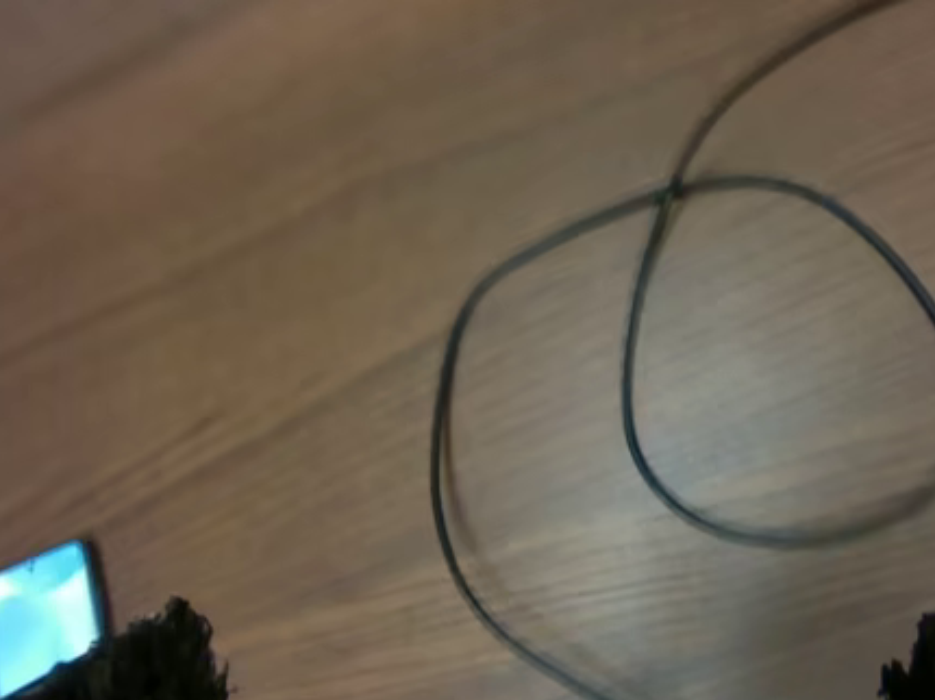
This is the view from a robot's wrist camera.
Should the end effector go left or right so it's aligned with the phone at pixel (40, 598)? left
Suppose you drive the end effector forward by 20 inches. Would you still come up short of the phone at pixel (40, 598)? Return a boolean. false
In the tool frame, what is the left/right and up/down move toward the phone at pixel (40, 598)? 11.8 inches left, 7.9 inches down
